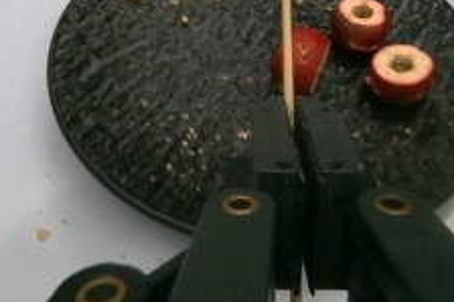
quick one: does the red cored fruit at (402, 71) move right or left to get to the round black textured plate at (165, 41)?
left
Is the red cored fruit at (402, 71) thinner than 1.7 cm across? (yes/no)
no
